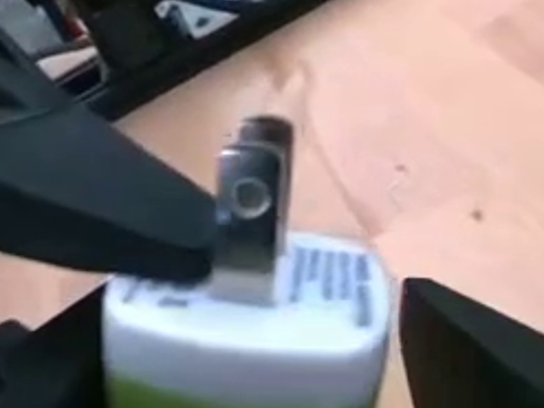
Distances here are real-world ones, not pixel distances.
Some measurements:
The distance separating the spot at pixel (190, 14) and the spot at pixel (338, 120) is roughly 0.160 m.
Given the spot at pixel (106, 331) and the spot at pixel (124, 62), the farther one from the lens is the spot at pixel (124, 62).
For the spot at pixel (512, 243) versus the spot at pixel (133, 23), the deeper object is the spot at pixel (133, 23).
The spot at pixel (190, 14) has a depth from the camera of 0.456 m.
